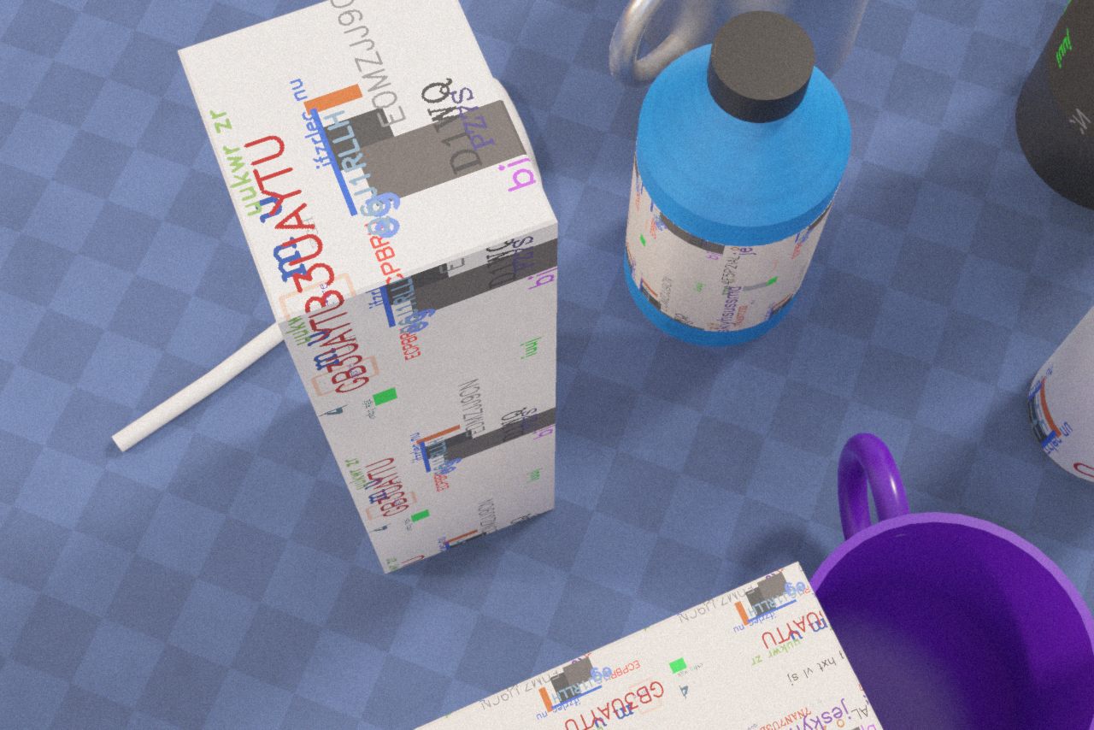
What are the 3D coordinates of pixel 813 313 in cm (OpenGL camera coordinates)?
(9.9, 1.9, -56.5)

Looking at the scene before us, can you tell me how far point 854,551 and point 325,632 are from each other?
0.604 ft

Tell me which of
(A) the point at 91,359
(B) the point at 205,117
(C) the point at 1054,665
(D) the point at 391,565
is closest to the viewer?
(B) the point at 205,117

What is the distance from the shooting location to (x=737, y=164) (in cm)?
45.7

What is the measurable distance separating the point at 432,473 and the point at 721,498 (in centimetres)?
13.3

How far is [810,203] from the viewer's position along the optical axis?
0.469 meters

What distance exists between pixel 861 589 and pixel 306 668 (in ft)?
0.630

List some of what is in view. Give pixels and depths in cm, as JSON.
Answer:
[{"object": "mug", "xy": [950, 613], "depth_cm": 52.1}, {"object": "box", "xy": [397, 257], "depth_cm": 32.3}]

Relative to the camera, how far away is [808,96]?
1.499ft

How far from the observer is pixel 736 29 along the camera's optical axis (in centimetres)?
44.2

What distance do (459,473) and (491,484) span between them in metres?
0.025

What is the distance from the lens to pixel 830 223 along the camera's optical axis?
1.898 feet

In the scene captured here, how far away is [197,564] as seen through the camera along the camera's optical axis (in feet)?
1.743

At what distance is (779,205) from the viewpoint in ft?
1.525

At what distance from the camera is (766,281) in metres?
0.510

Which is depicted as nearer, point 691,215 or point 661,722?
point 661,722

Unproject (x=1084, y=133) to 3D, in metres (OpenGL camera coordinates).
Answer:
(0.193, 0.083, -0.546)

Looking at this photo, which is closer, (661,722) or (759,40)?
(661,722)
